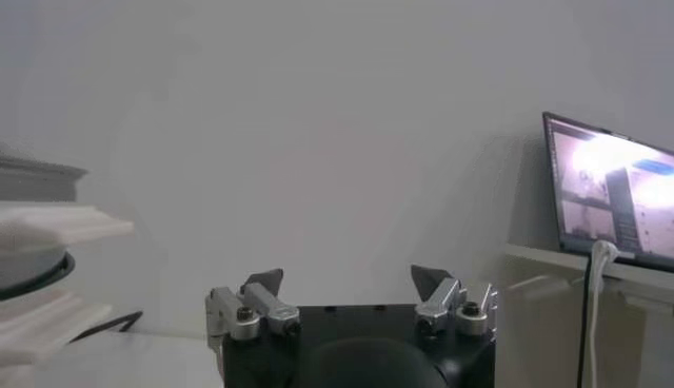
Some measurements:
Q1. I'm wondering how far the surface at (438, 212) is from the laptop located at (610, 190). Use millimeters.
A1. ~342 millimeters

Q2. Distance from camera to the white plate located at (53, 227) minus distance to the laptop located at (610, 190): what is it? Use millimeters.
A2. -490 millimeters, approximately.

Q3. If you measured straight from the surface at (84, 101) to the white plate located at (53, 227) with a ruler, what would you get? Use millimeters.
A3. ~413 millimeters

